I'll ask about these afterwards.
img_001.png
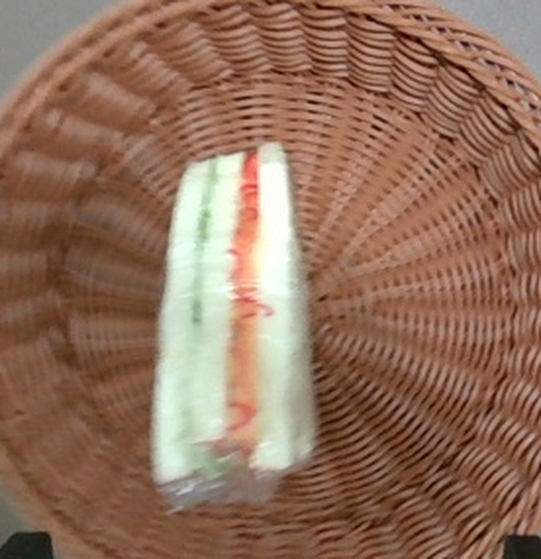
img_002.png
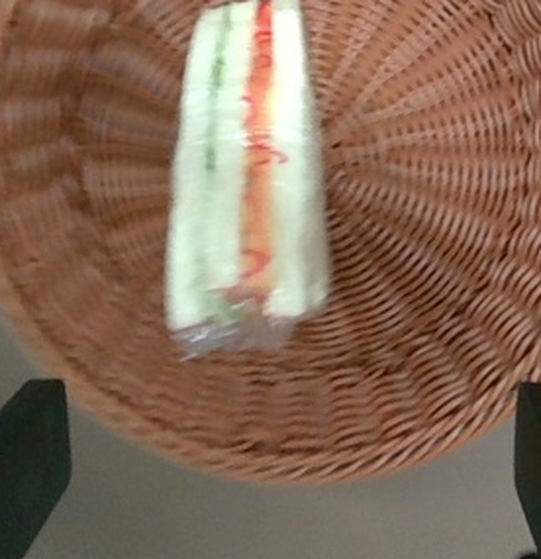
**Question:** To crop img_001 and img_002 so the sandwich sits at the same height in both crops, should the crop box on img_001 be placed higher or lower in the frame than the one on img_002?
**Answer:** lower

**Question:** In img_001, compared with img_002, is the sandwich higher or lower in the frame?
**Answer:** lower

